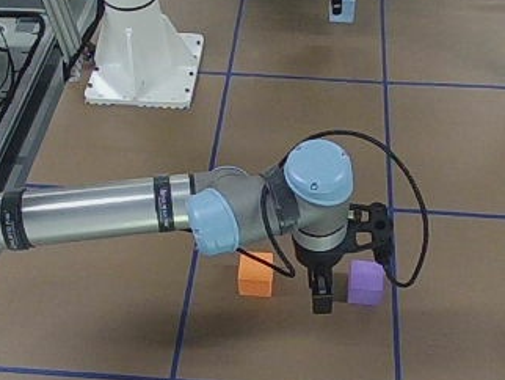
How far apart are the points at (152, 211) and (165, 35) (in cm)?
76.0
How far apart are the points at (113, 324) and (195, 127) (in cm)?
51.3
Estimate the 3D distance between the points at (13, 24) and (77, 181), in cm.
188.1
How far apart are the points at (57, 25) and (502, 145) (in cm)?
107.1
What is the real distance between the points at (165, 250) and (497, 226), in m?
0.690
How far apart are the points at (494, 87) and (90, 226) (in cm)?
111.1
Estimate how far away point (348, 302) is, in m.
1.102
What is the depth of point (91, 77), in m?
1.451
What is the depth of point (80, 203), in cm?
73.8
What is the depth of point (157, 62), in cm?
140.4
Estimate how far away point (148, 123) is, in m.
1.378
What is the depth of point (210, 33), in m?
1.572
